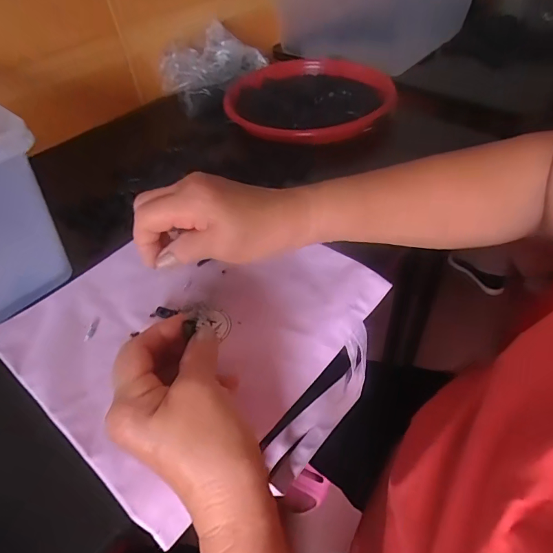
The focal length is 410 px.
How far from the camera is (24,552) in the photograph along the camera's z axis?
0.475 m

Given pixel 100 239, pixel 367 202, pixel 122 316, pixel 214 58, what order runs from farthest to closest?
pixel 214 58 → pixel 100 239 → pixel 122 316 → pixel 367 202

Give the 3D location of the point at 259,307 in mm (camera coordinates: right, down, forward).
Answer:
(-15, 27, 362)

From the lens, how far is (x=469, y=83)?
683 millimetres

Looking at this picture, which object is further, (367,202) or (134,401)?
(367,202)

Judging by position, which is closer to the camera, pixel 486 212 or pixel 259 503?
pixel 259 503

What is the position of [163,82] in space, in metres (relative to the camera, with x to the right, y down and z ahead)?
(-0.170, -0.292, 0.613)

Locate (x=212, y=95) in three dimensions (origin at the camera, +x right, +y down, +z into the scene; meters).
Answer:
(-0.096, -0.272, 0.613)

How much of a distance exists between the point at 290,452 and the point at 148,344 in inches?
8.08

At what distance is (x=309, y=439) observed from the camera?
39.7cm

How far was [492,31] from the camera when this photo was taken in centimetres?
77.1

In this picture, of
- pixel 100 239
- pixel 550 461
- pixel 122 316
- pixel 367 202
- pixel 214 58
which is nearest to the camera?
pixel 550 461

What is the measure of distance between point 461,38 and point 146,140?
1.936 ft

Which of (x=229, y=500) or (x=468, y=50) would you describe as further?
(x=468, y=50)

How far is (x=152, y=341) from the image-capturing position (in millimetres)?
265

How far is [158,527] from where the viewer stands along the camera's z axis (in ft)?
0.845

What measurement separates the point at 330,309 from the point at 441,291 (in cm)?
22.5

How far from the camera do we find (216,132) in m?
0.581

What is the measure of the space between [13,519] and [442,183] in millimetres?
598

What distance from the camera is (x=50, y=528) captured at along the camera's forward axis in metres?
0.500

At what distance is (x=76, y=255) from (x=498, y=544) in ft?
1.373

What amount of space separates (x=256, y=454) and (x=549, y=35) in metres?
0.965

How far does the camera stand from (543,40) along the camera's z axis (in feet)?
2.589
